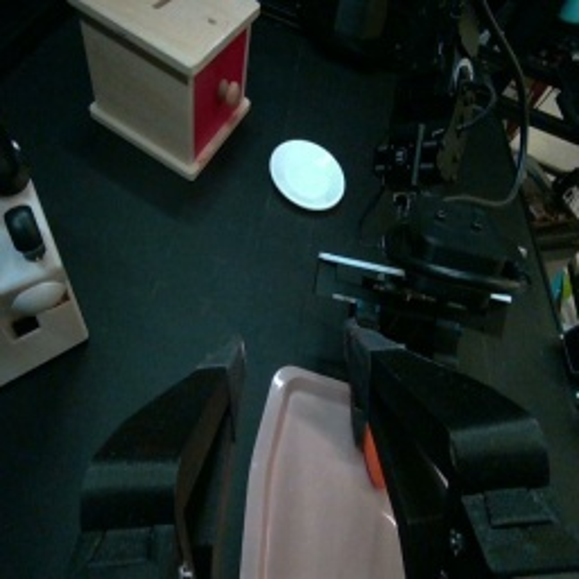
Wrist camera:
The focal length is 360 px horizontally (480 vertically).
Tell me: point (417, 541) or point (68, 184), which is nearer the camera? Answer: point (417, 541)
Report the depth value at point (41, 46). Measure in centimeters. Digits only. Answer: 47.4
Depth ordering question: point (168, 326) in front of point (265, 154) relative to the camera? Answer: Yep.
What's the depth of point (59, 227) in this frame (centimeters)? Digits only. Answer: 36.0
distance camera point (109, 297)
Measure in centimeters. Digits only. Answer: 33.9
Distance, point (168, 326) to point (417, 541) (centimeters)? Digits only. Answer: 28.5
